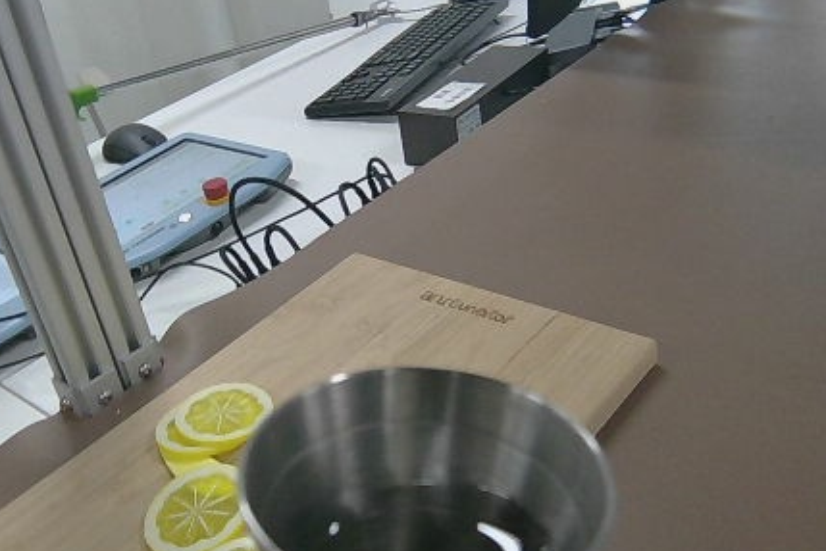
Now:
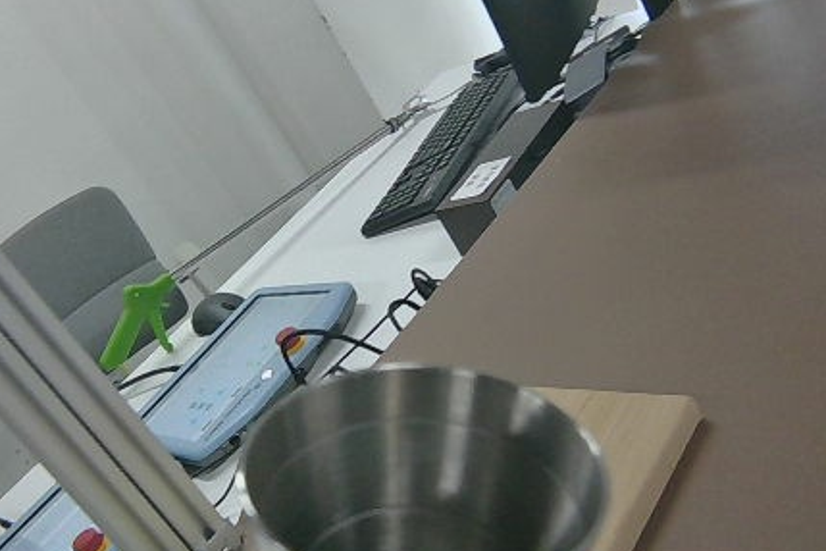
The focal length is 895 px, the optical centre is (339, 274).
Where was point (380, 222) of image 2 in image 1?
[327, 107]
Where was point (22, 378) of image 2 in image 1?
[3, 125]
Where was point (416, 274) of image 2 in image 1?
[374, 163]
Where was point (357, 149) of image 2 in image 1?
[316, 30]
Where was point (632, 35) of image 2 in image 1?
[622, 12]
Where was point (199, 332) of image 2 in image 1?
[108, 157]
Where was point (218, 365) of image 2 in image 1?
[129, 195]
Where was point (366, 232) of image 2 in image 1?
[310, 112]
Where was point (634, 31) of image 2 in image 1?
[624, 9]
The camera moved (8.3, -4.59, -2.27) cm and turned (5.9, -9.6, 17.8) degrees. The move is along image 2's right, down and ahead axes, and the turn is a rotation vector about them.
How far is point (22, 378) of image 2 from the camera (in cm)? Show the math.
Same point in image 1: (3, 125)
Lens distortion: small
Without the rotation = (3, 125) rotated by (-5.9, 9.6, -17.8) degrees = (151, 303)
Shift in x = 151 − 22 = 129 px
Pixels from centre = 151 − 339 = -188 px
Depth = (focal length × move right − pixels from centre × move ahead) / shift = (895 × 8.3 − (-188) × (-2.27)) / 129 = (7428.5 − 426.76) / 129 = 7001.74 / 129 = 54.3 cm
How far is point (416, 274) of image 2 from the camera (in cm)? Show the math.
Same point in image 1: (374, 163)
Lens distortion: small
Without the rotation = (374, 163) rotated by (-5.9, 9.6, -17.8) degrees = (501, 225)
Shift in x = 501 − 416 = 85 px
Pixels from centre = 501 − 339 = 162 px
Depth = (focal length × move right − pixels from centre × move ahead) / shift = (895 × 8.3 − 162 × (-2.27)) / 85 = (7428.5 − (-367.74)) / 85 = 7796.24 / 85 = 91.7 cm
